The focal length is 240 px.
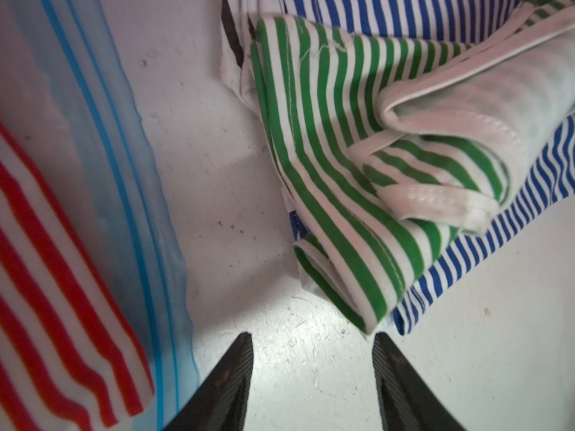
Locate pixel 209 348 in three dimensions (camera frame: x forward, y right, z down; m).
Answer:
(0.126, -0.038, 0.062)

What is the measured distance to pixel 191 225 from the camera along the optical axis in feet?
0.40

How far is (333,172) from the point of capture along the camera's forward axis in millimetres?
111

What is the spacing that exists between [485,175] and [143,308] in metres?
0.15

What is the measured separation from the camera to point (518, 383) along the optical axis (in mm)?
192

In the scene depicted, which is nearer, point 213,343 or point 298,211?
point 298,211

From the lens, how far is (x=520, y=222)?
169 millimetres

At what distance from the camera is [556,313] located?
205 millimetres

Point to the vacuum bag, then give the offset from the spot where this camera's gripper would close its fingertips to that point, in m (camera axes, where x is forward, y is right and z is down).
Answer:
(58, 93), offset (0.012, -0.103, -0.096)

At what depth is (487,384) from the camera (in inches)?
7.13

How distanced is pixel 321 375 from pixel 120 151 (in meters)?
0.15

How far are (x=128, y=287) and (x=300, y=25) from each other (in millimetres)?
132

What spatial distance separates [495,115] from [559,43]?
5.4 centimetres

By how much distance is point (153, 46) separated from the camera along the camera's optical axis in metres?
0.12

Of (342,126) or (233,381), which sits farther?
(342,126)

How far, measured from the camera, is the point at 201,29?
0.12m

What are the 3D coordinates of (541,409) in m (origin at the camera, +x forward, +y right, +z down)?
(0.201, 0.233, 0.167)
